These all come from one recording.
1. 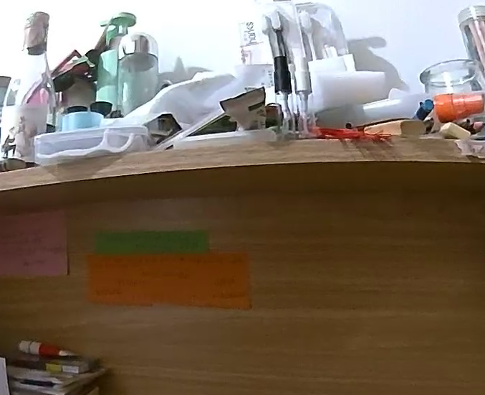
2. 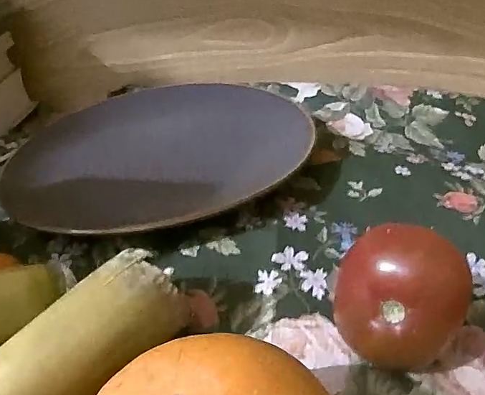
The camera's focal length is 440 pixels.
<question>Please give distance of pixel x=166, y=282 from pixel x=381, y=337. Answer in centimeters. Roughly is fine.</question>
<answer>7</answer>
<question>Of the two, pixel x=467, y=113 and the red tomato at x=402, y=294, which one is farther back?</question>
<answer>pixel x=467, y=113</answer>
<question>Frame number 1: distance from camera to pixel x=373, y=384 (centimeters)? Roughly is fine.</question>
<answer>46</answer>
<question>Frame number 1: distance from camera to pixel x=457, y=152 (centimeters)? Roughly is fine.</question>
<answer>26</answer>
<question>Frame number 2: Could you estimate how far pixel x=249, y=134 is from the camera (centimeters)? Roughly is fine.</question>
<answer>28</answer>
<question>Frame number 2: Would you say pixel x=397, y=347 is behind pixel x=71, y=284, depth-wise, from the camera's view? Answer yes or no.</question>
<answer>no</answer>
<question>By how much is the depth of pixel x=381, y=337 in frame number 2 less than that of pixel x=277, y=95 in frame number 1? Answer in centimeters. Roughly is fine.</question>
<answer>17</answer>
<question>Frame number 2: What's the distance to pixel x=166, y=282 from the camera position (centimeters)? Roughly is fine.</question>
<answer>15</answer>
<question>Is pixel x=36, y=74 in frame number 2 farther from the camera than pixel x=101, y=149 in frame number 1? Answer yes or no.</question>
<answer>yes</answer>
